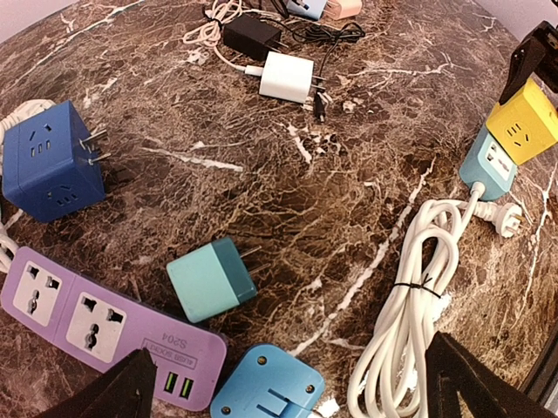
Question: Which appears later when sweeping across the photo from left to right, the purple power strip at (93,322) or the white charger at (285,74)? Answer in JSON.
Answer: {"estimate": "the white charger"}

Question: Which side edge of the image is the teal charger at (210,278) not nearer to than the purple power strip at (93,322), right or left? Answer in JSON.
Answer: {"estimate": "left"}

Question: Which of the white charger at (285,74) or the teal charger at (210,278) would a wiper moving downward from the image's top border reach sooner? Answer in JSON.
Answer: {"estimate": "the white charger"}

